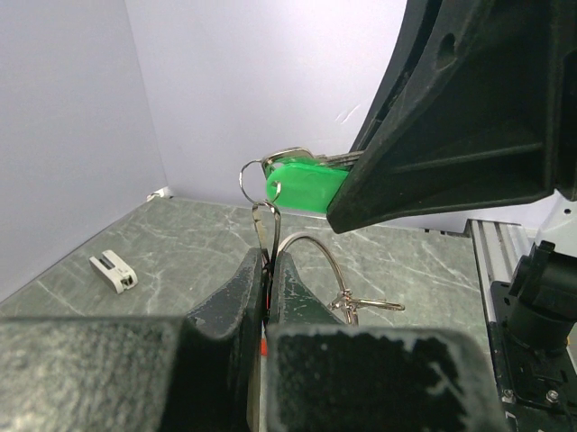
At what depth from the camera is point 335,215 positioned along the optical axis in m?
0.145

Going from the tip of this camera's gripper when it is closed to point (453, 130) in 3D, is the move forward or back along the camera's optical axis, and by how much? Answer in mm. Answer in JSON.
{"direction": "back", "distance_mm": 33}

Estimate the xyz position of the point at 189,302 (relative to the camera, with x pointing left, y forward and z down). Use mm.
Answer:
(149, 538, 129)

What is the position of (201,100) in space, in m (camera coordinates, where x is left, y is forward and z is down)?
(0.185, 0.757, -0.255)

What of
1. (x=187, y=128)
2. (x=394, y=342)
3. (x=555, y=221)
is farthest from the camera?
(x=187, y=128)

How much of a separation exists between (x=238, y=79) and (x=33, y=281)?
525mm

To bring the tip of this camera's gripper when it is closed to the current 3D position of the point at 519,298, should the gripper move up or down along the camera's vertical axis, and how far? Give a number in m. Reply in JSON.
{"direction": "down", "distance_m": 0.075}

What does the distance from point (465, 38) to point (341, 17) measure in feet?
1.928

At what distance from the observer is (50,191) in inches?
24.82

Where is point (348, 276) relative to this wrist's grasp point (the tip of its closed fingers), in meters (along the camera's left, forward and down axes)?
(-0.097, 0.422, 0.076)

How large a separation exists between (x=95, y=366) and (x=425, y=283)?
573 millimetres

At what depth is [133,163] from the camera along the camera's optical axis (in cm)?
80.2

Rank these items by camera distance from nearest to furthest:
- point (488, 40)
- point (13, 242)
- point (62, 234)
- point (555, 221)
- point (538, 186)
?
point (488, 40) < point (538, 186) < point (555, 221) < point (13, 242) < point (62, 234)

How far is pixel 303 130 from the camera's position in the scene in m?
0.716

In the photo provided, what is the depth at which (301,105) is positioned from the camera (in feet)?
2.269

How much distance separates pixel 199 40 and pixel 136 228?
400mm

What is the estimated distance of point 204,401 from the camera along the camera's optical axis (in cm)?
4.6

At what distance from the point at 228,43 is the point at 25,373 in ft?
2.437

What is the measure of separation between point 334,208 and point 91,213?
715mm

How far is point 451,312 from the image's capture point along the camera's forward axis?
1.621ft

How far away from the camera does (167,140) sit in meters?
0.840

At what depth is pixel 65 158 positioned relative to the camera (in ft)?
2.118

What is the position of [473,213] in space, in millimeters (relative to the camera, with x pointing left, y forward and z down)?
(-365, 688, -9)

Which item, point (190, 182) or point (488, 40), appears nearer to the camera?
point (488, 40)

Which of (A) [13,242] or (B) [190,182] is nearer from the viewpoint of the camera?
(A) [13,242]

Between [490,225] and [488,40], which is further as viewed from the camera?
[490,225]

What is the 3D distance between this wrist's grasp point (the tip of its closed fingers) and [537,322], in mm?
396
